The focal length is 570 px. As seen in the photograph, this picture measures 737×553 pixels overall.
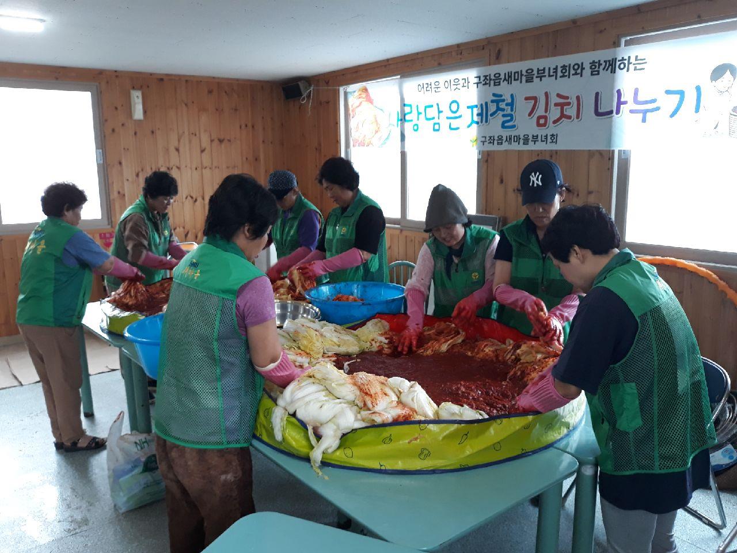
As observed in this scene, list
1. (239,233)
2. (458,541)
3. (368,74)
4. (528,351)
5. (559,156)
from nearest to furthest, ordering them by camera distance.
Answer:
(239,233), (528,351), (458,541), (559,156), (368,74)

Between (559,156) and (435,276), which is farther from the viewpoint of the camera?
(559,156)

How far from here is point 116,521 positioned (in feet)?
8.39

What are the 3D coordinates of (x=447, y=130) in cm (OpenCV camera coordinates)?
(64, -117, 455)

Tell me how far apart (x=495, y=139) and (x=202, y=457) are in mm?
3270

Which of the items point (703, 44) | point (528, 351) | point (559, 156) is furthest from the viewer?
point (559, 156)

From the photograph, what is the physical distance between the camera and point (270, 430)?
5.23ft

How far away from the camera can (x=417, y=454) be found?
56.1 inches

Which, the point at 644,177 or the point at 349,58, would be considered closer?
the point at 644,177

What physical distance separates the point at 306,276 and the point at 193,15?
1841 millimetres

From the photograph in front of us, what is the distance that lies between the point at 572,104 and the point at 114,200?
14.2 feet

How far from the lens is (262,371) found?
160cm

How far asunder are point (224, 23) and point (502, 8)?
177 centimetres

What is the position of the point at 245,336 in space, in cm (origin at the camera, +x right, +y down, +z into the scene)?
(-34, 17, 158)

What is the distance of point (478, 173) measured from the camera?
451 cm

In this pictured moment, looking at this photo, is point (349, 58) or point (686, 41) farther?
point (349, 58)

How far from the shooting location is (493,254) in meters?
2.48

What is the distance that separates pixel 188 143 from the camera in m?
6.03

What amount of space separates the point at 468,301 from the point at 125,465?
1.72 metres

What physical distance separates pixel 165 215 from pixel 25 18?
1457mm

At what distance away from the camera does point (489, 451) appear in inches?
57.1

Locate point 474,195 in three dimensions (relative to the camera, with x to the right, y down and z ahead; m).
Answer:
(0.87, -0.67, 4.66)

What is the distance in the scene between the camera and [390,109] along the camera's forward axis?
5266 millimetres
